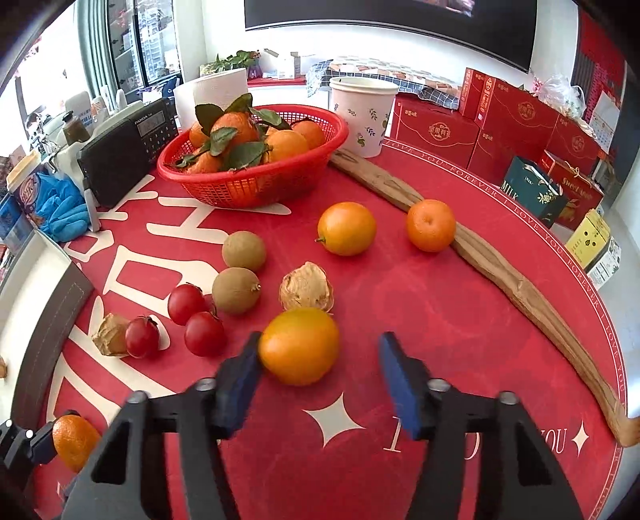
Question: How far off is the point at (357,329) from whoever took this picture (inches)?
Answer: 5

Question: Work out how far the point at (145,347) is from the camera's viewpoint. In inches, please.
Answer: 4

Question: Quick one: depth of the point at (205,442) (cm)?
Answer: 5

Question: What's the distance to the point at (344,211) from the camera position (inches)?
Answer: 5

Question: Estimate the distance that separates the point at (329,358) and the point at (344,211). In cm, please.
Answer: 8

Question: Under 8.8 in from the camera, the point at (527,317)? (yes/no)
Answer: yes

